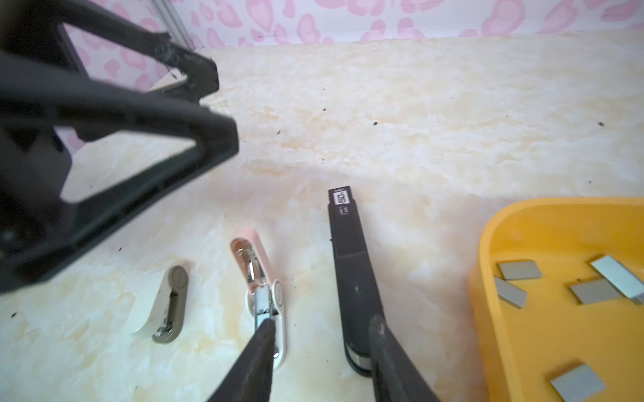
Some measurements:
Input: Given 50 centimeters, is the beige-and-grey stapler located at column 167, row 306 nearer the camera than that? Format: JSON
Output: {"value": true}
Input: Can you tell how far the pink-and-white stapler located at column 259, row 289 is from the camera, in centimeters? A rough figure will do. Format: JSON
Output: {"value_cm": 20}
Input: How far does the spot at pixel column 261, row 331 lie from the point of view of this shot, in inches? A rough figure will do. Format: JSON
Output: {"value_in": 3}
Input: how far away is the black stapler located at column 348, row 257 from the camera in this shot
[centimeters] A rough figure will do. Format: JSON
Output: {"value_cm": 17}
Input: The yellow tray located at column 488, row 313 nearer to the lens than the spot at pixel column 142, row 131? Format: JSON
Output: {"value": false}
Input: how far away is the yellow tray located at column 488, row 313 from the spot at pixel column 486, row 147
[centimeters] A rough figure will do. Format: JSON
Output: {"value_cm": 20}
